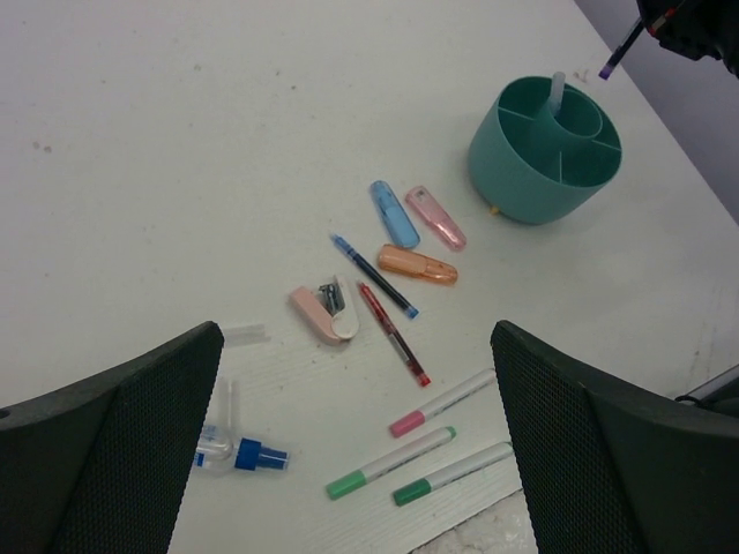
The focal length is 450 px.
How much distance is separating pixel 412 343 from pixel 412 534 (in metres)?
0.165

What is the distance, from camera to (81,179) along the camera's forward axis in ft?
1.386

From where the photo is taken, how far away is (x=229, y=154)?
47.2 centimetres

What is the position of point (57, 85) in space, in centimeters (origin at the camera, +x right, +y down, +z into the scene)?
(-32.7, -19.9, 45.5)

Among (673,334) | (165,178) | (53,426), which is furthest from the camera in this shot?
(673,334)

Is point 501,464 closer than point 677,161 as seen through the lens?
Yes

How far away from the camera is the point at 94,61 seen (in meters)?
0.477

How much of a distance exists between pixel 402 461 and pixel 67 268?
1.100 ft

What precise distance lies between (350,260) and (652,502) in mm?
397

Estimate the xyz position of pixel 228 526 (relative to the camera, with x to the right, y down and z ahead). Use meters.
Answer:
(-0.114, 0.189, 0.341)

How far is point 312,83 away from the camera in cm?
53.9

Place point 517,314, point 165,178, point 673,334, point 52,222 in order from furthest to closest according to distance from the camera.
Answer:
point 673,334, point 517,314, point 165,178, point 52,222

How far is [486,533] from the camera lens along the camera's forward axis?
14.91 inches

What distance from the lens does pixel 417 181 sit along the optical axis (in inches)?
20.38

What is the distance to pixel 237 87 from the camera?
51.0 cm

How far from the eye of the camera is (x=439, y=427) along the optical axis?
409mm

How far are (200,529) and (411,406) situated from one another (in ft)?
0.642

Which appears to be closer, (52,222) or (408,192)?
(52,222)

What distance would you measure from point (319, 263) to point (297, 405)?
138 mm

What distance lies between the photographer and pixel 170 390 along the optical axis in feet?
0.371

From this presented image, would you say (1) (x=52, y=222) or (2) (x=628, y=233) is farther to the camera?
(2) (x=628, y=233)

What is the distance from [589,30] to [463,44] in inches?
10.04

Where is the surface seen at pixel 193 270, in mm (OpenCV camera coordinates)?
(-169, -9, 414)
